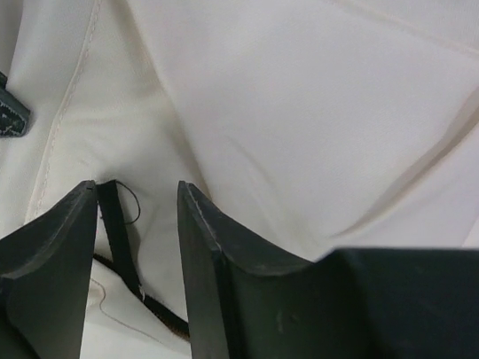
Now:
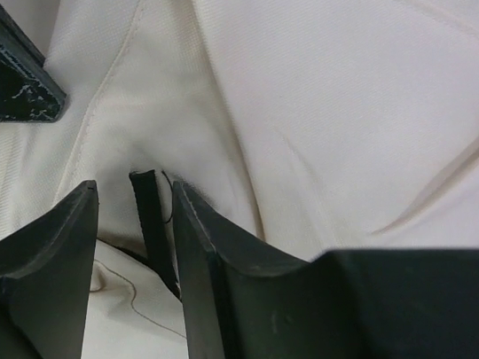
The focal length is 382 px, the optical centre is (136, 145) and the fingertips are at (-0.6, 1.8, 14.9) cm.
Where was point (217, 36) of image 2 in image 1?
[165, 53]
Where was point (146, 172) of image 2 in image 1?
[108, 182]
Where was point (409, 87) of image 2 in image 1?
[368, 92]
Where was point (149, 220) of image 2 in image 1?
[113, 227]
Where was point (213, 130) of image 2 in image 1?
[168, 141]
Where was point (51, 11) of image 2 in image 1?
[14, 36]
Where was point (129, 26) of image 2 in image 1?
[81, 47]
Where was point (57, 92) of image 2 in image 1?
[20, 110]
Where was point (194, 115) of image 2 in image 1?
[150, 127]
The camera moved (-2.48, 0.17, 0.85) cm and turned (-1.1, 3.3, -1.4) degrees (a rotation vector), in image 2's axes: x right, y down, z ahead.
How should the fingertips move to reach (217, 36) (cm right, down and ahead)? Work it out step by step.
Match in image 1: (165, 53)
Lens distortion: small
With the camera's turn undone = (165, 53) rotated by (1.1, -3.3, 1.4) degrees = (145, 46)
Disparity in x = 145 - 217 = -72 px
Pixels from centre = 145 - 136 = 9 px
Depth = (focal length * move right - pixels from centre * move ahead) / disparity = (382 * (-2.48) - 9 * 0.85) / (-72) = (-947.36 - 7.65) / (-72) = -955.01 / (-72) = 13.3 cm
Right of the camera = (x - centre x) * depth / focal length = (217 - 136) * 13.3 / 382 = 2.8 cm
Down from the camera = (y - centre y) * depth / focal length = (36 - 145) * 13.3 / 382 = -3.8 cm
From the fingertips = (right, down, depth) - fingertips = (2.8, -3.8, 13.3) - (-0.6, 1.8, 14.9) = (3.4, -5.6, -1.6) cm
Between the fingers? no
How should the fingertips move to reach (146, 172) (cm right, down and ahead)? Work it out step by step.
Match in image 1: (108, 182)
Lens distortion: small
With the camera's turn undone = (108, 182) rotated by (1.1, -3.3, 1.4) degrees = (85, 174)
Disparity in x = 85 - 146 = -61 px
Pixels from centre = 85 - 136 = -51 px
Depth = (focal length * move right - pixels from centre * move ahead) / disparity = (382 * (-2.48) - (-51) * 0.85) / (-61) = (-947.36 - (-43.35)) / (-61) = -904.01 / (-61) = 14.8 cm
Right of the camera = (x - centre x) * depth / focal length = (146 - 136) * 14.8 / 382 = 0.4 cm
Down from the camera = (y - centre y) * depth / focal length = (172 - 145) * 14.8 / 382 = 1.0 cm
From the fingertips = (right, down, depth) - fingertips = (0.4, 1.0, 14.8) - (-0.6, 1.8, 14.9) = (1.0, -0.8, -0.1) cm
Between the fingers? maybe
